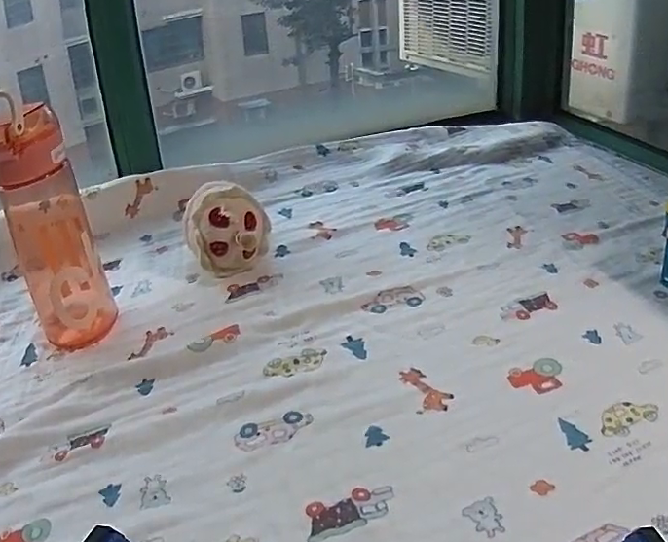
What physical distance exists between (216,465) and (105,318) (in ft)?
0.697

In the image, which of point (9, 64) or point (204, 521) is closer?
point (204, 521)

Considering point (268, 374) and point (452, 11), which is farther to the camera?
point (452, 11)

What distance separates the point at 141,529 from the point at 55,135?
308mm

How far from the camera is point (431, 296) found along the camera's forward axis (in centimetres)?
52.1

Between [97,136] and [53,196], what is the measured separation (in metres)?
0.276

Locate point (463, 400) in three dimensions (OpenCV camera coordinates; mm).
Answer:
(89, 88, 401)

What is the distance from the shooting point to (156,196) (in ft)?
2.315

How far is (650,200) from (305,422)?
1.723 ft

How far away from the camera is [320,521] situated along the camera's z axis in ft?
1.060

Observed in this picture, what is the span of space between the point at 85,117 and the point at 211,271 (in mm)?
288

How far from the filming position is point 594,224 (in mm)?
617

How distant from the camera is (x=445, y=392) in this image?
41.0 cm

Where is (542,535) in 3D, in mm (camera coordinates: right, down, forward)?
(115, 144, 294)

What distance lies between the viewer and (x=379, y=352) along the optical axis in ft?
1.496

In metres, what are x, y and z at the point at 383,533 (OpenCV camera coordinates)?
(0.026, 0.145, 0.311)

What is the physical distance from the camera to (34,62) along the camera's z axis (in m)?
0.623

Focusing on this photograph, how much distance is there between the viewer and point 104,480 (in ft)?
1.195

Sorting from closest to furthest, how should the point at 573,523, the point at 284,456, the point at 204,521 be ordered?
the point at 573,523 → the point at 204,521 → the point at 284,456

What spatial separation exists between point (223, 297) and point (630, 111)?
90.0 centimetres

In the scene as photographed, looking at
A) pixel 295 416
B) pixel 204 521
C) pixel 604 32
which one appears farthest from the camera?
pixel 604 32

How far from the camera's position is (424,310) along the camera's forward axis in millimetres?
502

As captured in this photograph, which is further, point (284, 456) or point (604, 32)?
point (604, 32)
